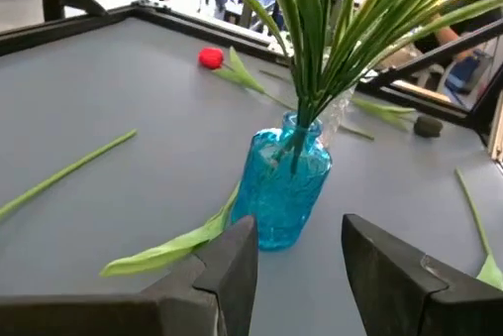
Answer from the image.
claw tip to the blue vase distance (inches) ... 4.7
